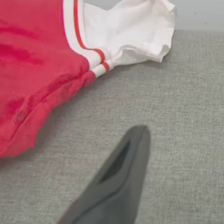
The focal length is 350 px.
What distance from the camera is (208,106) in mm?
264

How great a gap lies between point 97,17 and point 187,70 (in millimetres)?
95

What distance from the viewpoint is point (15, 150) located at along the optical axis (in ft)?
0.775

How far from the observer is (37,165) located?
24.6 centimetres

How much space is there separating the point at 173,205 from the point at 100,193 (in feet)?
0.453

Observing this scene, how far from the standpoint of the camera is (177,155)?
23.6 centimetres

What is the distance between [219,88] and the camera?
277 millimetres

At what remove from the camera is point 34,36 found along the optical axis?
0.307m

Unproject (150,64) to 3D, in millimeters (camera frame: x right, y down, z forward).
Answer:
(33, -41, 306)

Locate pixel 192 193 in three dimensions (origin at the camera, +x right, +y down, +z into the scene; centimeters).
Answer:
(5.0, 5.1, 21.7)

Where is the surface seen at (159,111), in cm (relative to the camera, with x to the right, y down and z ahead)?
(3.5, 0.0, 26.5)

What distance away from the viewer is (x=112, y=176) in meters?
0.091

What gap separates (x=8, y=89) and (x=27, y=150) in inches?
1.64

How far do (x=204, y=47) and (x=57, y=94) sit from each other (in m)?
0.145

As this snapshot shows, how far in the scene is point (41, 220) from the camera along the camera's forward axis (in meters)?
0.221

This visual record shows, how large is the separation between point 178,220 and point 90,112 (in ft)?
0.344

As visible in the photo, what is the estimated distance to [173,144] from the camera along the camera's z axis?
0.797 feet
